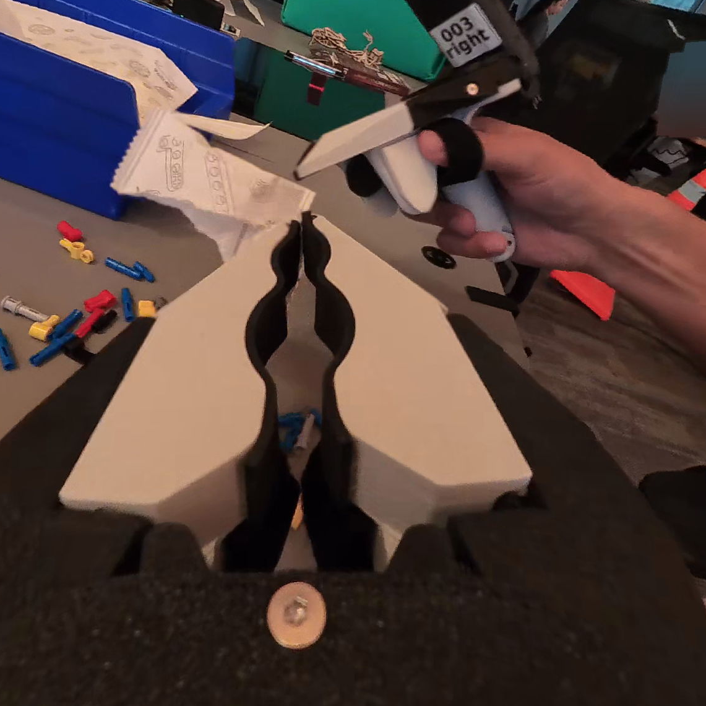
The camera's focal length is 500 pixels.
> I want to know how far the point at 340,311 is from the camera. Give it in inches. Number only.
4.0
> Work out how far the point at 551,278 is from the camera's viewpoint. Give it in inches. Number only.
93.2
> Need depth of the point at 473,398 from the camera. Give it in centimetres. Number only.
8.3
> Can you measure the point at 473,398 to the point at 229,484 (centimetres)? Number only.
3.9
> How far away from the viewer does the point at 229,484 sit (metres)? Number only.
0.070
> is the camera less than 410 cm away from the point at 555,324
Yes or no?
Yes
